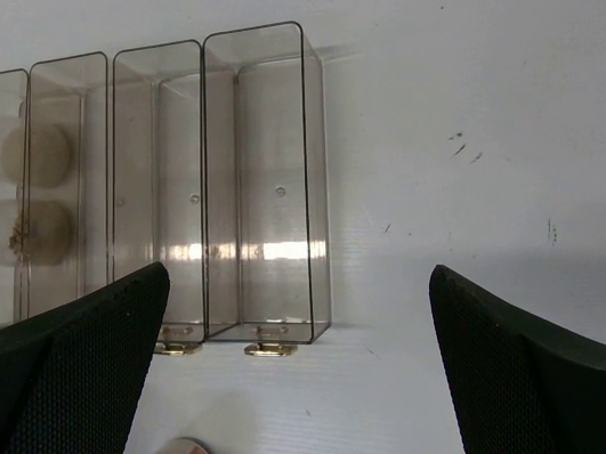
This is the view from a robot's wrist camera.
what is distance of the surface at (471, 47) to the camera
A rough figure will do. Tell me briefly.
0.34 m from the camera.

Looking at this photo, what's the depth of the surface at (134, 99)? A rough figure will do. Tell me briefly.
The depth is 0.42 m.

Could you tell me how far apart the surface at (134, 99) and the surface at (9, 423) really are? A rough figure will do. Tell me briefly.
Close to 0.39 m.

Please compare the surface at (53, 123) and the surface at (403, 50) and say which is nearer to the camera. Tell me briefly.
The surface at (403, 50) is nearer.

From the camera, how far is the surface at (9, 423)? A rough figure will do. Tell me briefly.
It's about 0.08 m away.

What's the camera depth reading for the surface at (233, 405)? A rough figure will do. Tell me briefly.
Around 0.38 m.

